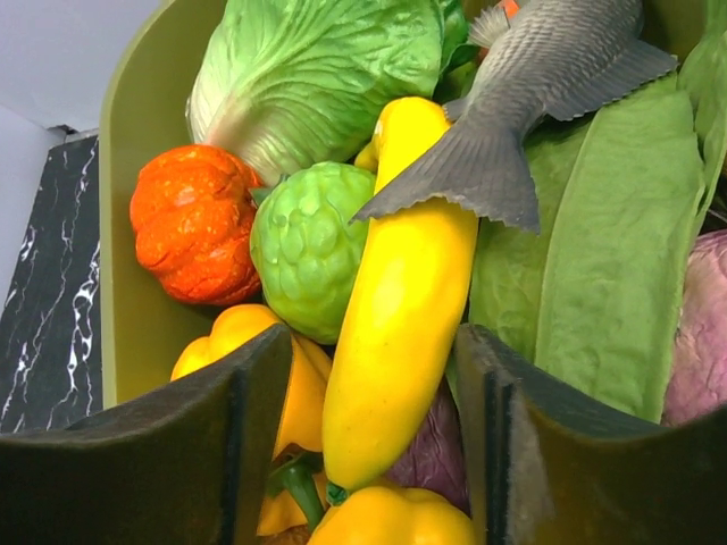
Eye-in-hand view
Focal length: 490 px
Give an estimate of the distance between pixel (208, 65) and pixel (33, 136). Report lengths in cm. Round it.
46

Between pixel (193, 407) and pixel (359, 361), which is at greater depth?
pixel (359, 361)

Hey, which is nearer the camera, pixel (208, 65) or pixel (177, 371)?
pixel (177, 371)

